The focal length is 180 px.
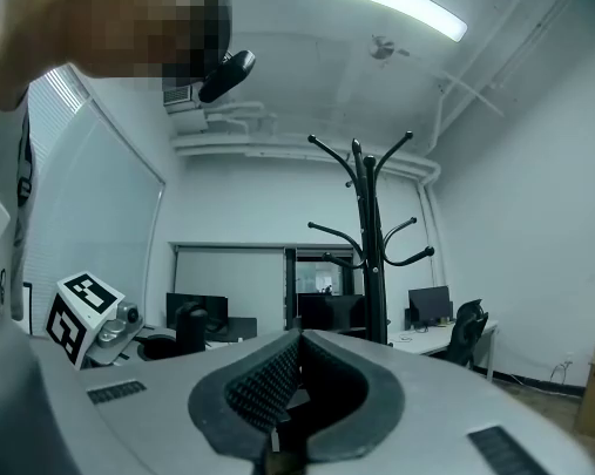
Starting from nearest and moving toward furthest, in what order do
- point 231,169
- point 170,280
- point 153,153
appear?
point 153,153, point 170,280, point 231,169

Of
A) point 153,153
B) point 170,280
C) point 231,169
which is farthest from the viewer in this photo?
point 231,169

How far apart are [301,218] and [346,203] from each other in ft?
2.049

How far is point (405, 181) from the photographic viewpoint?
95.96 inches

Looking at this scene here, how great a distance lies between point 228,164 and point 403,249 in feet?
8.425

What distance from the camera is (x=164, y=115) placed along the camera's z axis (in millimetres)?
1515

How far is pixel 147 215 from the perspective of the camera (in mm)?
1518

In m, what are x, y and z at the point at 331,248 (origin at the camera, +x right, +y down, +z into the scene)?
(0.407, 0.127, 2.088)

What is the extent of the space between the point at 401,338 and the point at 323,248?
1.311 meters

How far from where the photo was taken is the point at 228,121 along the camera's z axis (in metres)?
1.785

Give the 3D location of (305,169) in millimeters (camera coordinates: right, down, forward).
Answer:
(107, -895, 2237)

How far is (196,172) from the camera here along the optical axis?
83.02 inches

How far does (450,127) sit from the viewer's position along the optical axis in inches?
73.15

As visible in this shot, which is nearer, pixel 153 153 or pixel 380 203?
pixel 153 153

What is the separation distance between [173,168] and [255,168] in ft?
3.424

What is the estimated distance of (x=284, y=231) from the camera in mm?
1998

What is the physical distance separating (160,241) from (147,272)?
39.0 cm

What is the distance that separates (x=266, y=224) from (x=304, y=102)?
1.654 metres

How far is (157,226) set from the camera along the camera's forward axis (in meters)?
1.665

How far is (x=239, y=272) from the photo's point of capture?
1.944 m

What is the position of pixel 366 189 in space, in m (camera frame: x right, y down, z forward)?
(0.190, -0.133, 0.459)

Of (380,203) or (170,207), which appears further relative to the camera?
(380,203)

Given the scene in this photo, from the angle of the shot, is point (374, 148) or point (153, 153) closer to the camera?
point (153, 153)
